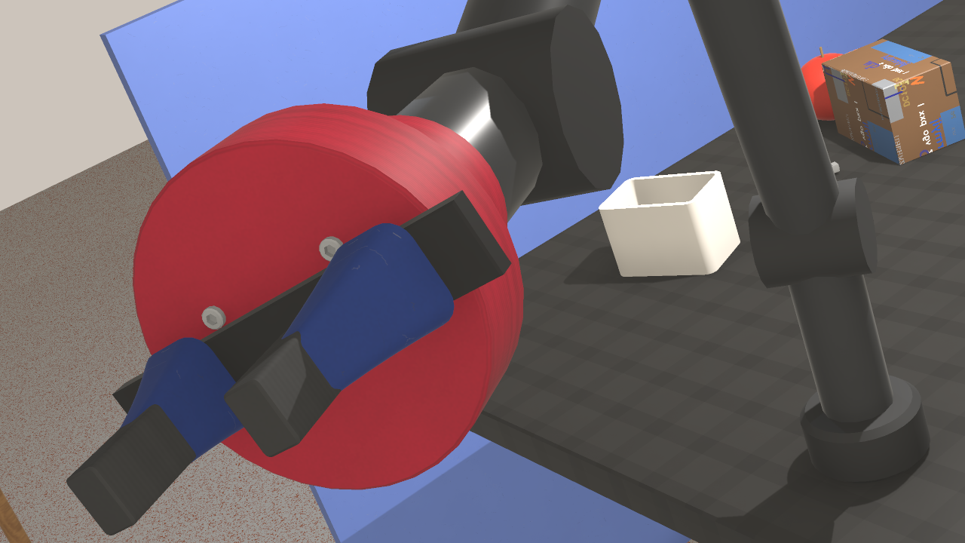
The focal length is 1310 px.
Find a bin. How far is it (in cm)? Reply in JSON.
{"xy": [670, 226], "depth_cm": 105.9}
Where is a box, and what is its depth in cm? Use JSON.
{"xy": [894, 100], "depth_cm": 110.5}
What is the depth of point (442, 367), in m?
0.261
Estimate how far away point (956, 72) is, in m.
1.278
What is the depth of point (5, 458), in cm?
286.7
